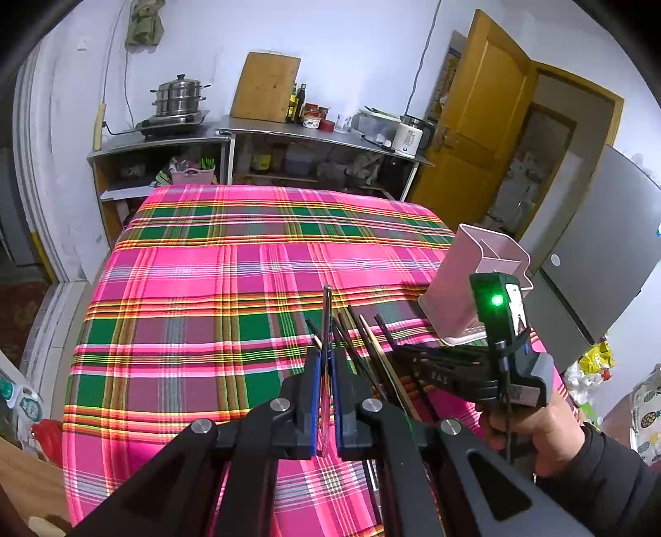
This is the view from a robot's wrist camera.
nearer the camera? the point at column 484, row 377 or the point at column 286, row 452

Looks like the point at column 286, row 452.

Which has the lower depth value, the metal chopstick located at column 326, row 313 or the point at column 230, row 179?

Closer: the metal chopstick located at column 326, row 313

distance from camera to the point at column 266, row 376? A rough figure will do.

24 centimeters from the camera.

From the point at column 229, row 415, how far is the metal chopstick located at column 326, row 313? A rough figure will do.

Roughly 15 centimeters.

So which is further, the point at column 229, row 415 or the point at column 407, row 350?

I think the point at column 407, row 350.

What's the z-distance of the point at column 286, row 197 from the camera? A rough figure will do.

It's roughly 54 centimeters from the lens.

